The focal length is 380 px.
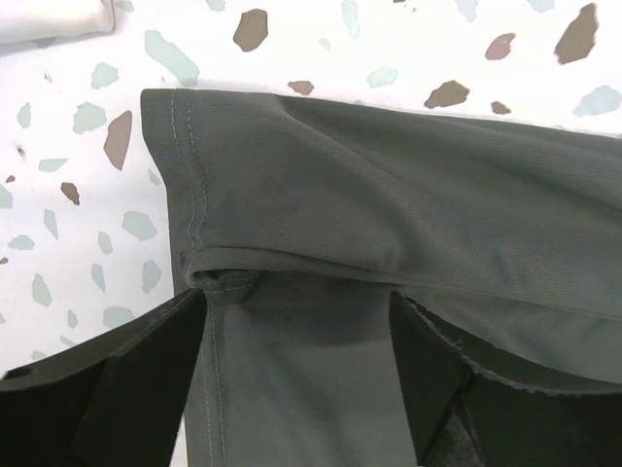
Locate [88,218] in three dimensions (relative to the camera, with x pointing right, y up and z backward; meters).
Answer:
(-0.112, 0.009, -0.184)

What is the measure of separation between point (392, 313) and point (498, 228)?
70 mm

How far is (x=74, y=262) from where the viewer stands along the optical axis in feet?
0.616

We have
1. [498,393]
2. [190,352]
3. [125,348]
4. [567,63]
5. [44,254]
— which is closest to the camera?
[498,393]

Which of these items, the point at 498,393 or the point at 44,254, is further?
the point at 44,254

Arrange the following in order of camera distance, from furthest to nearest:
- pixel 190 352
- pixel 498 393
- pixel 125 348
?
pixel 190 352 → pixel 125 348 → pixel 498 393

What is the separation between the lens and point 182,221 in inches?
7.13

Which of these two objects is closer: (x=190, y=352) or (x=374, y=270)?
(x=190, y=352)

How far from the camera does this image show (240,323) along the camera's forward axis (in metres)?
0.187

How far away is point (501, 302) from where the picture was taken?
0.581 ft

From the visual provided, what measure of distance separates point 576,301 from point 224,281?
16.5 cm

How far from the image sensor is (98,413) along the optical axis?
2.94 inches

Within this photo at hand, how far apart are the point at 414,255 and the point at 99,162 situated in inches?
6.12

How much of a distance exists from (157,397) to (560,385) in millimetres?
95

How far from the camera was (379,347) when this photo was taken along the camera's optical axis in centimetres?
18.4

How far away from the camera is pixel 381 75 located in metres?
0.166

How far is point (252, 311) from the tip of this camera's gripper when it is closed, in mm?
46

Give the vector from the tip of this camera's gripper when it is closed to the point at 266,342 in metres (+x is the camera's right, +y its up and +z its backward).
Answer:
(-0.017, -0.028, -0.039)

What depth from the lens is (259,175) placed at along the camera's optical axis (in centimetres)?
17.5

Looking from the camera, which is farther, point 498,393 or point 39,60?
point 39,60

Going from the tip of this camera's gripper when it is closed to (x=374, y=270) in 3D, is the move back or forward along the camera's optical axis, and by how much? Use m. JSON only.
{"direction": "forward", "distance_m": 0.030}

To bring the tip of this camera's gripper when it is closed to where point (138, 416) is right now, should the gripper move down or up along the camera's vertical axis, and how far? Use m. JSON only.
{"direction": "down", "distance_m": 0.020}

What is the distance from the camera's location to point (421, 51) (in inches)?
6.42

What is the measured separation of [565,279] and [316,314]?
0.384ft

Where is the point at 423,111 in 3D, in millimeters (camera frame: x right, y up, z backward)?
(47, 55, -167)

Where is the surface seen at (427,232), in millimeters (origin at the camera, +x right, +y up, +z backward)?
(51, 2, -174)

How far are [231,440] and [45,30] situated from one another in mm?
211
